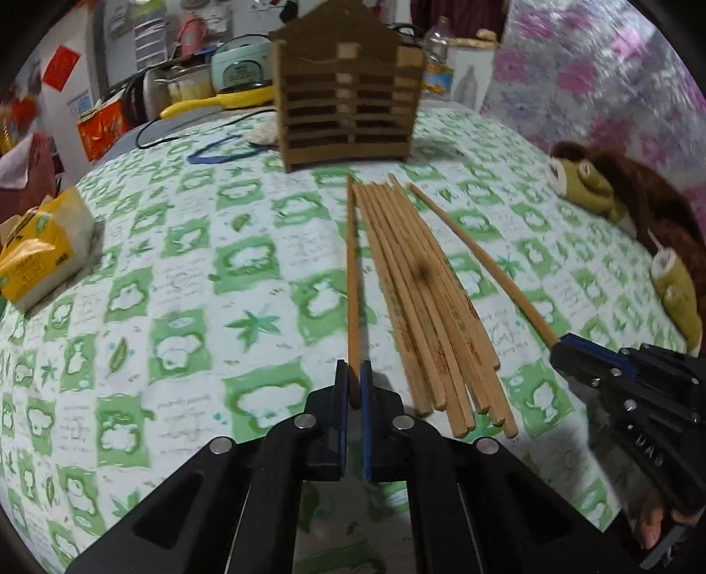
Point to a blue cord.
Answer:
(209, 160)

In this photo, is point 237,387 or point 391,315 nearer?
point 237,387

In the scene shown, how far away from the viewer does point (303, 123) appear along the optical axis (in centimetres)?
21.5

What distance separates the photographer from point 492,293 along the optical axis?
0.170m

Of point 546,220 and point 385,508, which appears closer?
point 385,508

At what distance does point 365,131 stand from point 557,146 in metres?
0.427

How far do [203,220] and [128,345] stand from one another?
119 mm

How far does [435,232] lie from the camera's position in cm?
20.3

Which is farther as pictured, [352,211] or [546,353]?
[352,211]

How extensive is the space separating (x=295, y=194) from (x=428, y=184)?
130 mm

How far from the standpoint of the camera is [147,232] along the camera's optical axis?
0.183 m

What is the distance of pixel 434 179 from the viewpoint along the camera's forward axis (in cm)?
25.5

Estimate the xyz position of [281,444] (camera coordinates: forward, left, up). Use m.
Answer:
(0.066, 0.020, -0.040)

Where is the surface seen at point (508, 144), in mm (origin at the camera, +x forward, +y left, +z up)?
(392, -291, 296)

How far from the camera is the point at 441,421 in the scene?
11.8 cm

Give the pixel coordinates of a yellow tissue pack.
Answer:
[40,247]

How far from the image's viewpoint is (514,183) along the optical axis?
0.280m

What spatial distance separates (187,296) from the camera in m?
0.149

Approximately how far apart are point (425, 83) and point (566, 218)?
2.062 ft

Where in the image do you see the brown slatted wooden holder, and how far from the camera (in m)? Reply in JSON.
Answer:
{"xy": [349, 111], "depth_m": 0.216}
